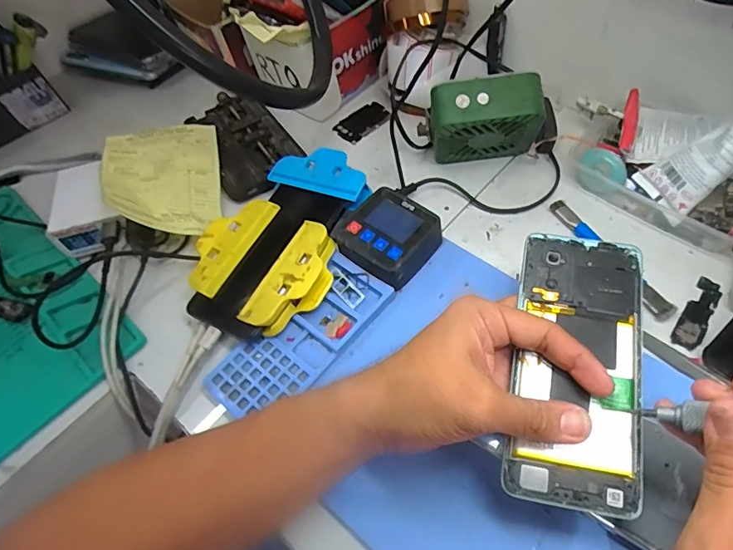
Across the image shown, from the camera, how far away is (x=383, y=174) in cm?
48.5

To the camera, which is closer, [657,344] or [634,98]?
[657,344]

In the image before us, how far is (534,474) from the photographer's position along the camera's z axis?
25.6 centimetres

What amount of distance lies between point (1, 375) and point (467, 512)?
0.40 m

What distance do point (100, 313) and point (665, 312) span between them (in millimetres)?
466

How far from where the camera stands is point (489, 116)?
38.9 cm

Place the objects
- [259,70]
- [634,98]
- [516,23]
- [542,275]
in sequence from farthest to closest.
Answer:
1. [259,70]
2. [516,23]
3. [634,98]
4. [542,275]

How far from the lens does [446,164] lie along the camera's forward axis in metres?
0.48

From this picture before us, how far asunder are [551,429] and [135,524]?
0.24 metres

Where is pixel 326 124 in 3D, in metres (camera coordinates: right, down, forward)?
(-0.043, -0.171, 0.546)

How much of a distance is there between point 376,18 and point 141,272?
361 millimetres

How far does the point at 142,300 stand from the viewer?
448mm

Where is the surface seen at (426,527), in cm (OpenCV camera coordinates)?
(3.8, 15.8, 29.3)

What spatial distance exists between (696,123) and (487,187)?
0.633 ft

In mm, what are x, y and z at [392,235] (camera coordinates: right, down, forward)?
(22, -32, 389)

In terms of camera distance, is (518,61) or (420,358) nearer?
(420,358)

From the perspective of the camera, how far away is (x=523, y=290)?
30.0 cm

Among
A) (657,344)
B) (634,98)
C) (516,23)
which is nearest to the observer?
(657,344)

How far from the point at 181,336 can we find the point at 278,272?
10.6 cm

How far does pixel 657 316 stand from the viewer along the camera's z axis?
34.9cm

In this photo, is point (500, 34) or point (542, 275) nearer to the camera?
point (542, 275)

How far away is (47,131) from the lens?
0.65 meters

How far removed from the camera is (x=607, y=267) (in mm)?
296
